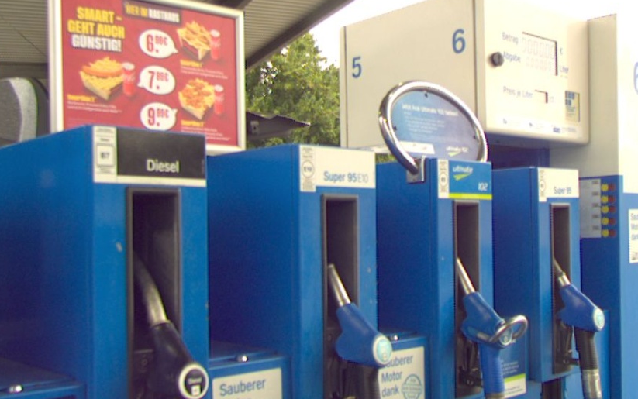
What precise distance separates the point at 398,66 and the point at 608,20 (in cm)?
67

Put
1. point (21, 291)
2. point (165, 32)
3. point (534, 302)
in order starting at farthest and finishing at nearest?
point (534, 302)
point (21, 291)
point (165, 32)

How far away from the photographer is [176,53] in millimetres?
1520

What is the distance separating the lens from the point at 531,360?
9.46m

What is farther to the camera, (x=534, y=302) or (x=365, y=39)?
(x=534, y=302)

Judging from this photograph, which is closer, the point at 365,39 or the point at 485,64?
the point at 485,64

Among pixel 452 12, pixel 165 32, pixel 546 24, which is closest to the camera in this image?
pixel 165 32

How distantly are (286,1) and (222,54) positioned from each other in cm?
24

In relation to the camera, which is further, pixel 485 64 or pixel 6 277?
pixel 6 277

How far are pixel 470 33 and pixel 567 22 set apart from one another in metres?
0.34

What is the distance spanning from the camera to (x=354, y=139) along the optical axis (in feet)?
6.25

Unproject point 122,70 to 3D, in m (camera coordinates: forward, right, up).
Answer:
(1.37, -0.35, 0.22)

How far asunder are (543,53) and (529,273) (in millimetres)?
8245

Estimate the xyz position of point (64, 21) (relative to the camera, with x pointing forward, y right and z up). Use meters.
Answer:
(1.44, -0.47, 0.32)

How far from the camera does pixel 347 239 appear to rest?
2.01 metres

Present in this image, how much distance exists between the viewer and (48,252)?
81.8 inches

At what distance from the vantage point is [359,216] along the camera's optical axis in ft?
5.39

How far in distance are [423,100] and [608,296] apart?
20.0 metres

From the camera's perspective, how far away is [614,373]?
8723 millimetres

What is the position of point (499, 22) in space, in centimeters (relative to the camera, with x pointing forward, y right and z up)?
(201, 46, 44)

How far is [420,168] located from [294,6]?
0.42 meters

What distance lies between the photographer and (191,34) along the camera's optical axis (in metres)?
1.52

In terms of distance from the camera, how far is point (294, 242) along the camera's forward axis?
191cm
